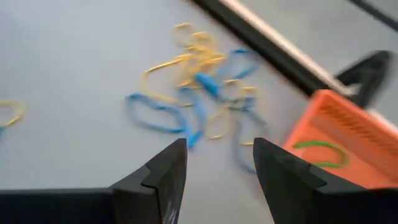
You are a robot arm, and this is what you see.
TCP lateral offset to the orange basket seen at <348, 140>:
right 16 centimetres
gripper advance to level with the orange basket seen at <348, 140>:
10 centimetres
